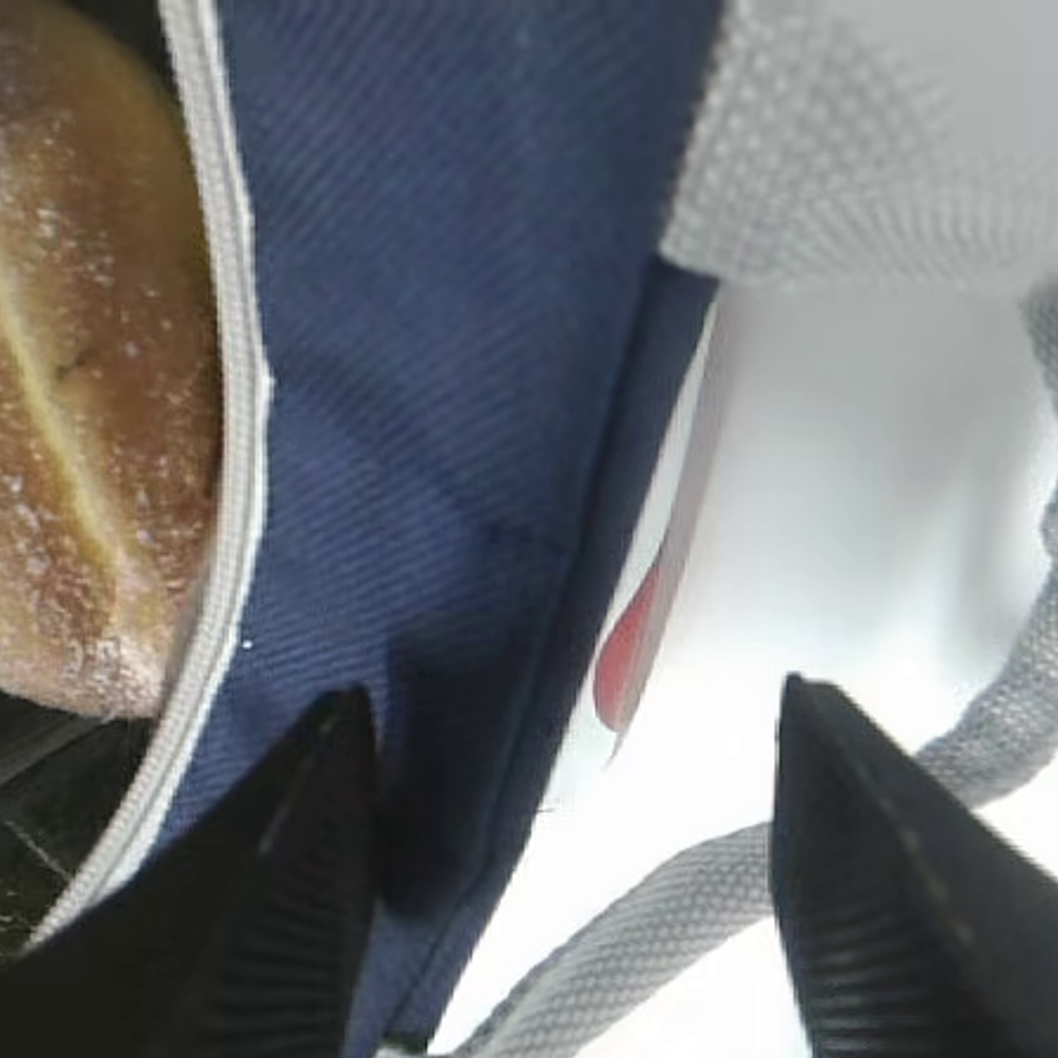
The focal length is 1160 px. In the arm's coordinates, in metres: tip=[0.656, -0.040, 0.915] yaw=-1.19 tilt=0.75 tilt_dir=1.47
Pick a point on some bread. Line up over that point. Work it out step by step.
Bread: at (22, 371)
Spot straight below the gripper: (1005, 593)
Gap right in the image: about -0.082 m
Gap up in the image: about 0.041 m
Image right, in the arm's axes = (cos(yaw), sin(yaw)) = (cos(-1.19), sin(-1.19)) = (0.372, -0.928)
Image up, in the arm's axes = (-sin(yaw), cos(yaw)) = (0.928, 0.372)
Move = gap right * image right + gap up * image up = -0.082 * (0.372, -0.928) + 0.041 * (0.928, 0.372) = (0.008, 0.091) m
Target = tip + move = (0.656, -0.040) + (0.008, 0.091) = (0.664, 0.051) m
Length of the move = sqrt(0.008^2 + 0.091^2) = 0.091 m
Already lined up (within 0.02 m)? 0.091 >= 0.02, so no
